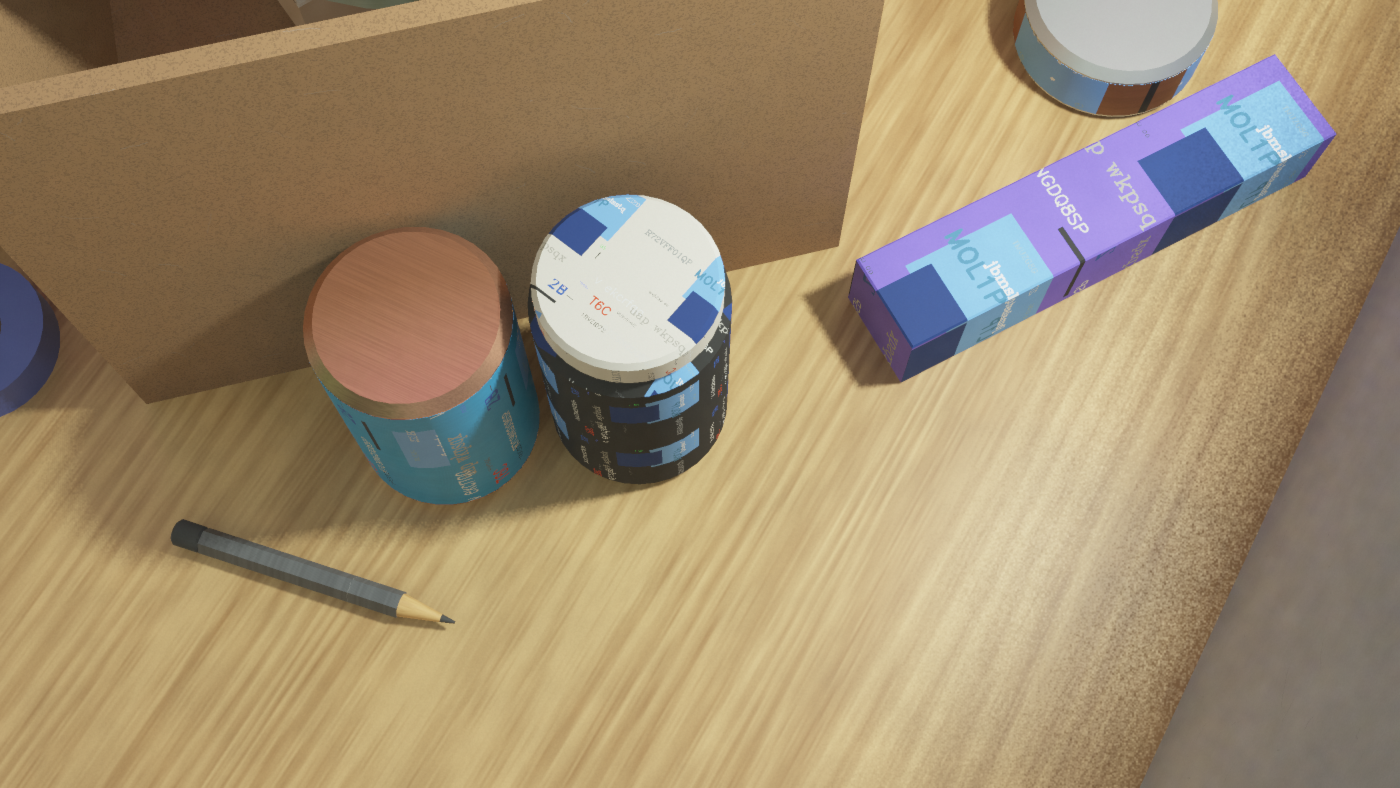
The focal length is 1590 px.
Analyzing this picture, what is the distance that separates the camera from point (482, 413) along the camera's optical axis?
0.570 m

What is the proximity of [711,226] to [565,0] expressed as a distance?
177 millimetres

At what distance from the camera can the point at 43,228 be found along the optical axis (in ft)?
1.705

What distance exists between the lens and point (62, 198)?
50.6 centimetres

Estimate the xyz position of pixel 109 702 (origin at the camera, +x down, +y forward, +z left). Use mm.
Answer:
(120, 618, 230)

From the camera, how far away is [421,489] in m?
0.624

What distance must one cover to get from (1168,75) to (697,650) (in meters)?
0.318

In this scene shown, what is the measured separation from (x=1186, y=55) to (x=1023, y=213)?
11.0cm

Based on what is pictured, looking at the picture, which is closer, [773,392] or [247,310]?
[247,310]

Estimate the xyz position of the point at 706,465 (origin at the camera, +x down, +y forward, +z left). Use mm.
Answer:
(29, 653, -3)

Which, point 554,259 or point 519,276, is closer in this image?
point 554,259

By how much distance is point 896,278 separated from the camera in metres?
0.641

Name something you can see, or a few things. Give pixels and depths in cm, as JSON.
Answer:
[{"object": "can", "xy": [425, 363], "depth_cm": 55.0}, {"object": "box", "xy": [1087, 216], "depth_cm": 65.1}]

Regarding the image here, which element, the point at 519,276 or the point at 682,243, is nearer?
the point at 682,243

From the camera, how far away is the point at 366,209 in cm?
56.0

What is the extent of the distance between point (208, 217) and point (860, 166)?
292 mm

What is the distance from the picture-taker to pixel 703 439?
0.627 m

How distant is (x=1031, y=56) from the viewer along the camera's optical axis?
2.309 ft
